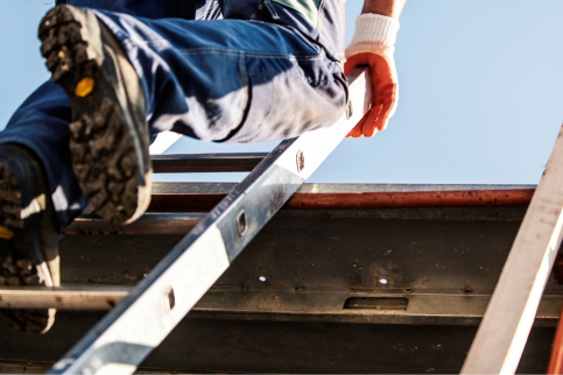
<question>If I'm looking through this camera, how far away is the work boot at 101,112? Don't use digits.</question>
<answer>ninety-nine centimetres</answer>
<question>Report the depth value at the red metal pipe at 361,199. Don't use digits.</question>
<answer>one hundred thirty-eight centimetres</answer>
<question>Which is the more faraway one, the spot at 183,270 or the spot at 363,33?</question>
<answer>the spot at 363,33</answer>
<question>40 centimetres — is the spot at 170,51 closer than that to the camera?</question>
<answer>no</answer>
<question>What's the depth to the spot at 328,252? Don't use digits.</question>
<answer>one hundred forty-four centimetres</answer>
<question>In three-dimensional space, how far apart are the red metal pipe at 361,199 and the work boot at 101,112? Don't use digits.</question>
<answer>fifty-one centimetres</answer>
